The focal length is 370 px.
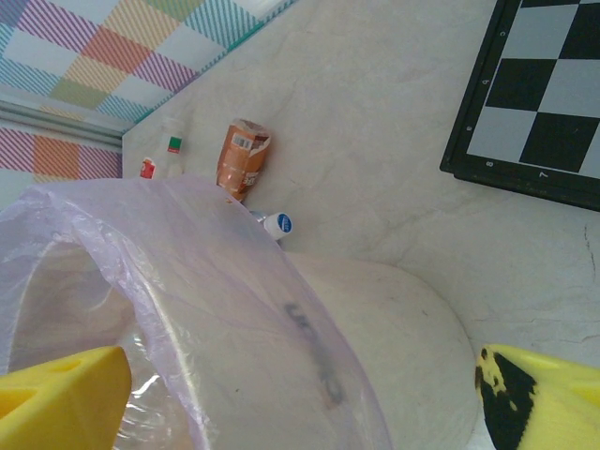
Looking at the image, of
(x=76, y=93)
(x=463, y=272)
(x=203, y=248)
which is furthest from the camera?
(x=76, y=93)

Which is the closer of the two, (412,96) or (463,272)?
(463,272)

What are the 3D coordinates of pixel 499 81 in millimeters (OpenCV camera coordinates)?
(167, -119, 300)

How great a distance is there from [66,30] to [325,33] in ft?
1.339

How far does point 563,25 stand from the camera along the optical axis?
0.898 ft

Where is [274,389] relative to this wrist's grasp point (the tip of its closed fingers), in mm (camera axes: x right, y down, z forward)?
(-9, 23, 39)

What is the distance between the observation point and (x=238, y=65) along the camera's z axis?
0.597m

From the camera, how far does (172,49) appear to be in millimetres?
628

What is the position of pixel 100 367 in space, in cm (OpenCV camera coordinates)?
(-4.3, 3.2, 8.1)

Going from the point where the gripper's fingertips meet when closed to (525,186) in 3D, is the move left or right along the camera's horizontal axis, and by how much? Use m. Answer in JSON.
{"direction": "right", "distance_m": 0.176}

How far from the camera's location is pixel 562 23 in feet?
0.900

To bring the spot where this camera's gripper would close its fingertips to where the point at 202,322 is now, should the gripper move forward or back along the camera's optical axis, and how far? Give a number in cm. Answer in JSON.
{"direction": "forward", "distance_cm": 3.3}

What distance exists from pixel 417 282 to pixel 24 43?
0.690 metres

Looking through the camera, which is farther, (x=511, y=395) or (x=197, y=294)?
(x=197, y=294)

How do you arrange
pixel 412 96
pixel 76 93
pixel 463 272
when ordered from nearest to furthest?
pixel 463 272, pixel 412 96, pixel 76 93

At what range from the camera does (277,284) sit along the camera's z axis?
6.71 inches

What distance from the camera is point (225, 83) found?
616mm

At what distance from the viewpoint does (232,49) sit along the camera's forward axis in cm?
62.5

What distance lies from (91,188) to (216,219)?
0.055 meters

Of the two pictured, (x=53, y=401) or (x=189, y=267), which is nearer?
(x=53, y=401)

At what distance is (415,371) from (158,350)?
18.0cm

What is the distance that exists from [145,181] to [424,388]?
8.38 inches

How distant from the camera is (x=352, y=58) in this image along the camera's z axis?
44.9 centimetres

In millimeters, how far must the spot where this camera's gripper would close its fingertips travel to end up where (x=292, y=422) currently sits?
52

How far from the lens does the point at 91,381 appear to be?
0.078 m

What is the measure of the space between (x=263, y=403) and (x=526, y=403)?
0.081 metres

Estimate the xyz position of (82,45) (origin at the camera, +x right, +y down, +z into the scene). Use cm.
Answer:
(-35.0, -29.8, 60.1)
